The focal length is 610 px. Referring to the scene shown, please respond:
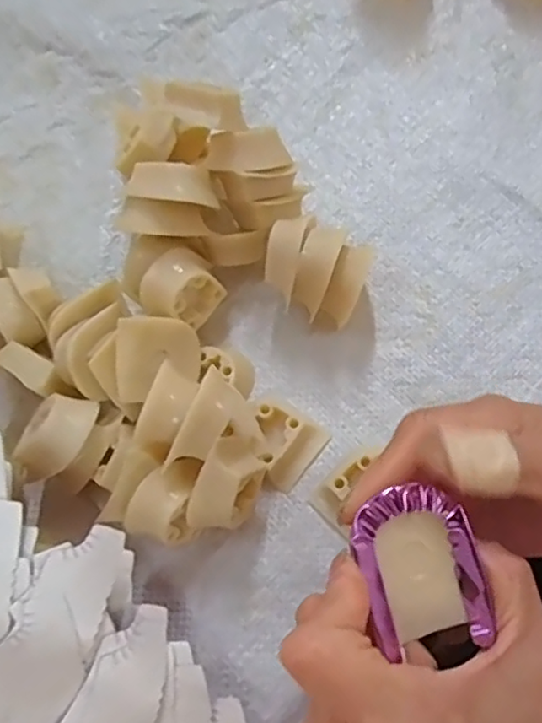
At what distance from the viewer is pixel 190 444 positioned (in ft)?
0.87

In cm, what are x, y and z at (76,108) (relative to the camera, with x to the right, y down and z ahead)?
(-12.0, -15.9, 41.1)

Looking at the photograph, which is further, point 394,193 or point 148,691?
point 394,193

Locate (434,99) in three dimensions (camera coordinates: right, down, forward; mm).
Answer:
(102, -161, 375)

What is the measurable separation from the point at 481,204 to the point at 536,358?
0.320ft

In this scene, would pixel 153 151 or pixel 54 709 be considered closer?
pixel 54 709

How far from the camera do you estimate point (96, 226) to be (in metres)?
0.38

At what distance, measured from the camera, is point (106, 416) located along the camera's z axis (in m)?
0.31

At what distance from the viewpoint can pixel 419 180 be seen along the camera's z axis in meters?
0.36

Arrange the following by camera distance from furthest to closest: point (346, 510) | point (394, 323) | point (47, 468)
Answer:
point (394, 323), point (47, 468), point (346, 510)

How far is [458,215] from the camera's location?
1.139 ft

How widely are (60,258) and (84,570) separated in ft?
0.64

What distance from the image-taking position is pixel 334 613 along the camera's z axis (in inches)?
6.56

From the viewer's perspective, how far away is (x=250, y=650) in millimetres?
285

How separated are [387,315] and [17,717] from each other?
0.812 feet

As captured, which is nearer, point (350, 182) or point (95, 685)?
point (95, 685)

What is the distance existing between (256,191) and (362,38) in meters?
0.16

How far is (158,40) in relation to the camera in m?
0.41

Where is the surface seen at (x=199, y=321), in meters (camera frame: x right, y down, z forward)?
(-0.036, -0.020, 0.327)

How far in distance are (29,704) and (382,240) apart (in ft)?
0.91

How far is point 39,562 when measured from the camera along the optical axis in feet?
0.81

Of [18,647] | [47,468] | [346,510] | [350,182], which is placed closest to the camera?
[346,510]

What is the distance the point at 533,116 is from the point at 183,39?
0.23 metres
